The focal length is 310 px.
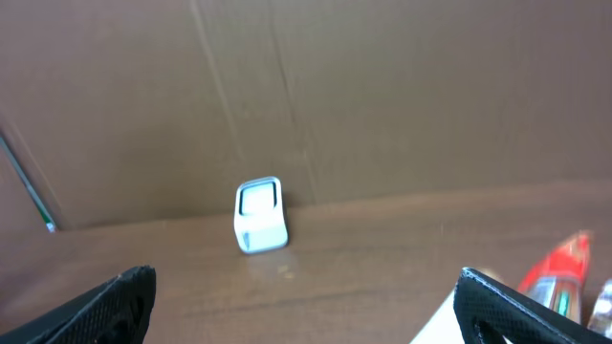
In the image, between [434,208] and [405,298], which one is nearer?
[405,298]

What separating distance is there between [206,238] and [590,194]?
0.694 m

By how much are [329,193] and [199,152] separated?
1.020ft

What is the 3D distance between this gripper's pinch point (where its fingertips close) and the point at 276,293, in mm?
384

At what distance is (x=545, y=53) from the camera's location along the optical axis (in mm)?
489

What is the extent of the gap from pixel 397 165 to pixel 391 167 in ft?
0.039

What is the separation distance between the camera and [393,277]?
1.397 ft

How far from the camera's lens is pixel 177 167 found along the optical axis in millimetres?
742

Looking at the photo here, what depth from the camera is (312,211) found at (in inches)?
25.94

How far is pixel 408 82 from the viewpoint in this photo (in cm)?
55.4

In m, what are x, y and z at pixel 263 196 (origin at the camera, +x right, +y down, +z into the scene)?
(-0.075, 0.049, 0.591)

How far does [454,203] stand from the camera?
1.841ft

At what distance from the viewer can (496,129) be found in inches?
21.70

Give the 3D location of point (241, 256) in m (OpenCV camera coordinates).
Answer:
(-0.112, 0.156, 0.560)

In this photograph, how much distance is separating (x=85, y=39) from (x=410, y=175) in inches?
29.53

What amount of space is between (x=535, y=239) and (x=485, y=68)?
0.283 m

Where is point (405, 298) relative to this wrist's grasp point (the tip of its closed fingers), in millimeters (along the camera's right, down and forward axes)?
(129, 125, 291)

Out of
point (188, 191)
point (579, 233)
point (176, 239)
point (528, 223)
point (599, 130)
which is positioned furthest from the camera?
point (188, 191)

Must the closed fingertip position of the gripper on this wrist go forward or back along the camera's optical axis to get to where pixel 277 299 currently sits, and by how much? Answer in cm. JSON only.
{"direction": "forward", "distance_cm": 34.3}

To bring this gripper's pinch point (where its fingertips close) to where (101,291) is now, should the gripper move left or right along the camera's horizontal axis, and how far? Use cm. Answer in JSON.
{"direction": "left", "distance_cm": 4.8}

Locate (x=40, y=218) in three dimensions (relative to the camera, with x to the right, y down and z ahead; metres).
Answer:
(-0.798, 0.145, 0.933)

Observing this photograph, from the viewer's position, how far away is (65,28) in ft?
2.193

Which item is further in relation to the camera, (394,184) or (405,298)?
(394,184)

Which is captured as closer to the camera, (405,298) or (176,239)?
(405,298)

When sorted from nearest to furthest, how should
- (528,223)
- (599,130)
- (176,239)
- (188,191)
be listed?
(528,223) → (599,130) → (176,239) → (188,191)

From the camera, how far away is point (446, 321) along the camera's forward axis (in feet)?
1.001

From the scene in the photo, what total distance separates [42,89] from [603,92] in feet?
3.753
